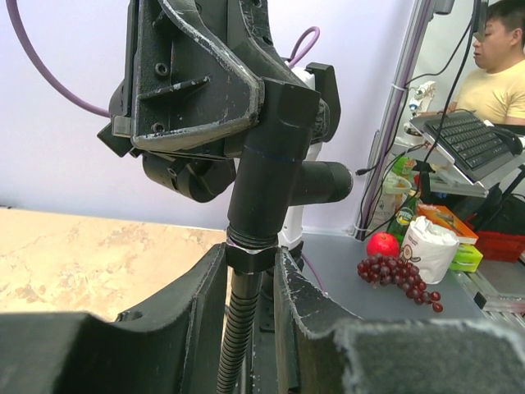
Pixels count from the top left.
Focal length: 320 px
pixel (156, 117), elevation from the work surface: 436 mm
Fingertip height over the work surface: 389 mm
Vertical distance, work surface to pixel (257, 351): 0 mm
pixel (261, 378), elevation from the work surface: 0 mm
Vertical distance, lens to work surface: 478 mm
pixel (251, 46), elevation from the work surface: 473 mm
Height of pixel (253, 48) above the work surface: 472 mm
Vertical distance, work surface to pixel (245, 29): 480 mm
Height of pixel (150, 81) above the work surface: 452 mm
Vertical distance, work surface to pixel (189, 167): 400 mm
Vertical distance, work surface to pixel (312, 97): 460 mm
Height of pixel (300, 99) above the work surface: 459 mm
